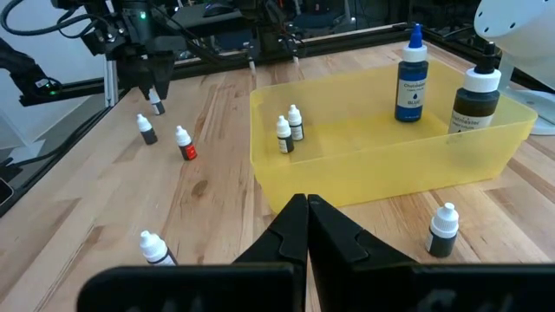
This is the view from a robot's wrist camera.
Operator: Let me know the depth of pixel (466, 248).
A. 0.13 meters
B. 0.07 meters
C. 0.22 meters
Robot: C. 0.22 meters
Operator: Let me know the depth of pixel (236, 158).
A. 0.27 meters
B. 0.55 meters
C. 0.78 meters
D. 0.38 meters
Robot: D. 0.38 meters
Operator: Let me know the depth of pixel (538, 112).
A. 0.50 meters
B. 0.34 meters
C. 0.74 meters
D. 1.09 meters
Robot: B. 0.34 meters
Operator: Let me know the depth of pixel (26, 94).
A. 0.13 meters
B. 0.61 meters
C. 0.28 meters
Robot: B. 0.61 meters
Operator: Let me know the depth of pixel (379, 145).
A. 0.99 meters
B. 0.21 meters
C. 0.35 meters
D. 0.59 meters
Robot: C. 0.35 meters
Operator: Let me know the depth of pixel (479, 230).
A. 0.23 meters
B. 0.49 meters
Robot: A. 0.23 meters
